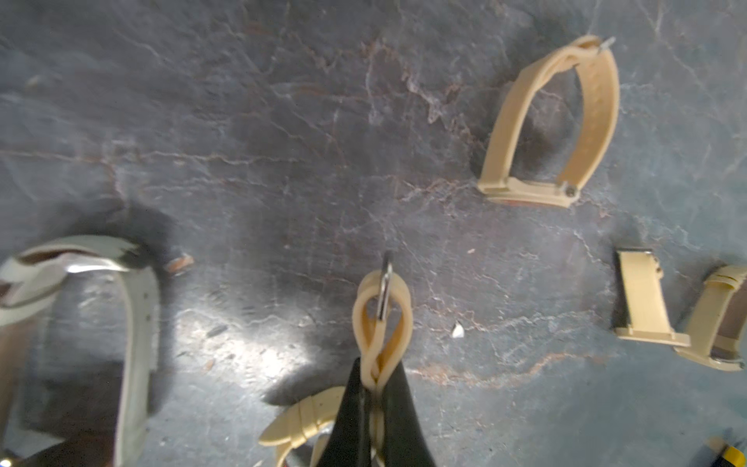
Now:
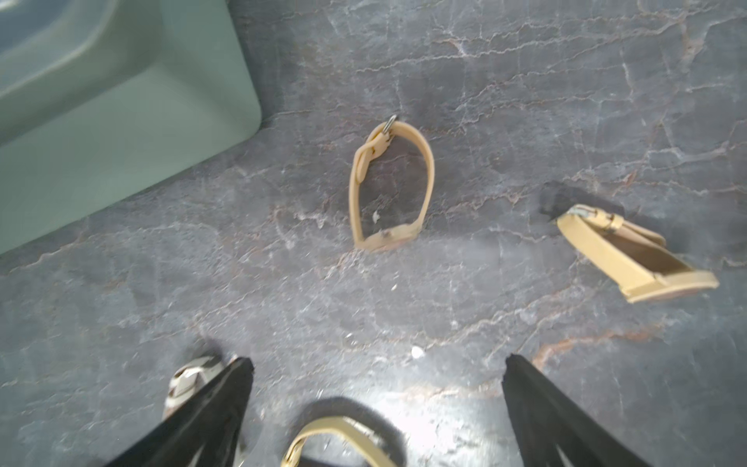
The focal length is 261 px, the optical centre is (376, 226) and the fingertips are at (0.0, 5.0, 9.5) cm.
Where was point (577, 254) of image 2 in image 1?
[606, 284]
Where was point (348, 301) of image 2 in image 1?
[414, 244]
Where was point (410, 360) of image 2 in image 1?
[445, 338]
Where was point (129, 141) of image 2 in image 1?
out of view
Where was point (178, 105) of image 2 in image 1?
out of view
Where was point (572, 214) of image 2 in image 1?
[648, 255]
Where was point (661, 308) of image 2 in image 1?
[617, 344]
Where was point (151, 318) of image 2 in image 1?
out of view
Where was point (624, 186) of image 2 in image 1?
[654, 245]
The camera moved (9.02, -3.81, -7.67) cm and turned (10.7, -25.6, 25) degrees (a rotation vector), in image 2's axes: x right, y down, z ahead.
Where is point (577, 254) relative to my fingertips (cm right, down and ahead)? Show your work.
In image 1: (606, 284)
Lens distortion: small
Without the rotation = (606, 284) rotated by (-10.7, 25.6, -25) degrees = (1035, 165)
Disparity in x = 1035 - 577 = 458 px
Pixels from centre = 1035 - 376 = 659 px
Depth = (focal length · move right - pixels from centre · move ahead) / disparity = (261 · 9.02 - 659 · (-7.67)) / 458 = (2354.22 - (-5054.53)) / 458 = 7408.75 / 458 = 16.2 cm
Right of the camera = (x - centre x) · depth / focal length = (577 - 376) · 16.2 / 261 = 12.5 cm
Down from the camera = (y - centre y) · depth / focal length = (254 - 226) · 16.2 / 261 = 1.7 cm
From the fingertips = (right, down, depth) - fingertips = (12.5, 1.7, 16.2) - (0.0, 5.0, 9.5) = (12.5, -3.3, 6.7) cm
Would closing now pinch that exact spot? no
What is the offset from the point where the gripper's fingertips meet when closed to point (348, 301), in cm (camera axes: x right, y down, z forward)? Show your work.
In image 1: (414, 244)
Lens distortion: small
Without the rotation = (414, 244) rotated by (-10.7, 25.6, -25) degrees = (568, 250)
Disparity in x = 568 - 348 = 220 px
Pixels from centre = 568 - 376 = 192 px
Depth = (focal length · move right - pixels from centre · move ahead) / disparity = (261 · 9.02 - 192 · (-7.67)) / 220 = (2354.22 - (-1472.64)) / 220 = 3826.86 / 220 = 17.4 cm
Right of the camera ≈ -1.9 cm
Down from the camera ≈ 4.7 cm
From the fingertips = (right, down, depth) - fingertips = (-1.9, 4.7, 17.4) - (0.0, 5.0, 9.5) = (-1.9, -0.3, 7.9) cm
Would closing now pinch that exact spot? no
